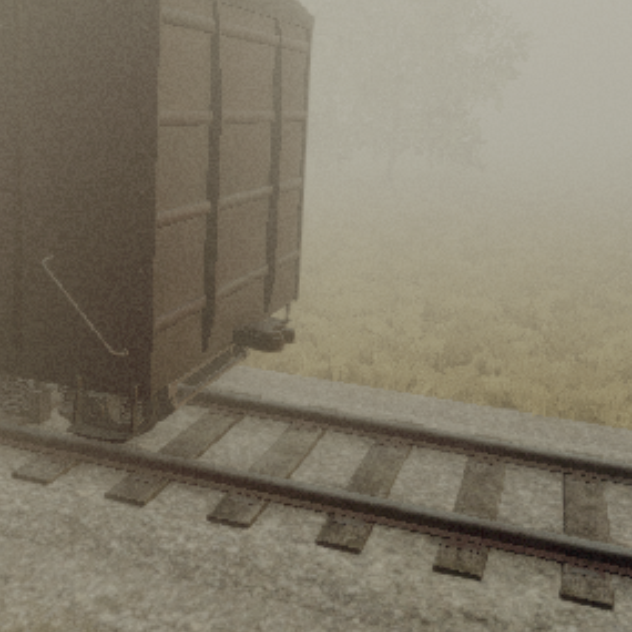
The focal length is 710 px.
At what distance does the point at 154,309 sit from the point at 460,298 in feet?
29.2

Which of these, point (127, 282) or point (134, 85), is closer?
point (134, 85)

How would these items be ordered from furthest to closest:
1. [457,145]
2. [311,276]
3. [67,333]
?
[457,145] → [311,276] → [67,333]

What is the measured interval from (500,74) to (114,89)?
2642cm

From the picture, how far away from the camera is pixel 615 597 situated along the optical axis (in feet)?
19.6

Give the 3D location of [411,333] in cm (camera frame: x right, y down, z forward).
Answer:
(176, 24, 1290)

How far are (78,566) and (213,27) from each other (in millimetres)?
4767

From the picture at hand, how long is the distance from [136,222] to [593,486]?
5.19m

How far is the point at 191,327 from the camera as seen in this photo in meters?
7.10

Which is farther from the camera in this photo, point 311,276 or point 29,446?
point 311,276

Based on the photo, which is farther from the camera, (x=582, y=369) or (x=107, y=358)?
(x=582, y=369)

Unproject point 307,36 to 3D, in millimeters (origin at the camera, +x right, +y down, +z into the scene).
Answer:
(-109, -3510, 8479)

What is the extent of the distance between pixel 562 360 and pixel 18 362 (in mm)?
8750

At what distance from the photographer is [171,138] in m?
6.15

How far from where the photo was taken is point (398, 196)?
1163 inches

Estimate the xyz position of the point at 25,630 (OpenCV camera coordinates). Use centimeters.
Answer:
(-207, 222, 602)

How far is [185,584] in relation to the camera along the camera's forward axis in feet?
21.0

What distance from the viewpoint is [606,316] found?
49.0 ft

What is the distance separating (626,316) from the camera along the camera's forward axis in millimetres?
13449

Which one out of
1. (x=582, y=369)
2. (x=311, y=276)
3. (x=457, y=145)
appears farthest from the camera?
(x=457, y=145)

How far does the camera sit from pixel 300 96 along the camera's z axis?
28.3 feet

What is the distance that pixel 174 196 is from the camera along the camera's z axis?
636cm
